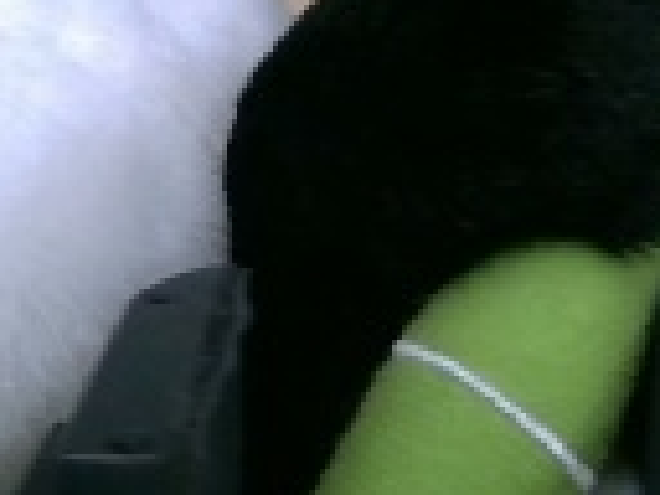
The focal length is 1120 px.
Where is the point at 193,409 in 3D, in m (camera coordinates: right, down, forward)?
(-0.009, 0.011, 0.077)

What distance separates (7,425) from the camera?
9.6 centimetres

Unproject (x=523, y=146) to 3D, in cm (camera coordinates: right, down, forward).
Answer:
(1.8, -0.9, 10.2)

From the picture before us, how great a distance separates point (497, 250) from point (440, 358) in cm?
1.0

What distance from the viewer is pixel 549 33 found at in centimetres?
10.3

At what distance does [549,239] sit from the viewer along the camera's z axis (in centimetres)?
9.3

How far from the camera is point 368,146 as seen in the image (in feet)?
0.353

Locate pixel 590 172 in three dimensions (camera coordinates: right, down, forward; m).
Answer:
(0.023, -0.007, 0.099)

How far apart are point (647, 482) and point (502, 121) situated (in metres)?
0.034

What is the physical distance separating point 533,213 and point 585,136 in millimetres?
12

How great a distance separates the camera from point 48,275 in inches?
4.17

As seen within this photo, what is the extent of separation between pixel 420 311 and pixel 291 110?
2.3 cm

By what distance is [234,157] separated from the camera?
119 millimetres

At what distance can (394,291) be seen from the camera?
11.1 cm

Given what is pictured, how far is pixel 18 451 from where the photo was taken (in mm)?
94

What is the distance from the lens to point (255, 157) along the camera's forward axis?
0.116 meters
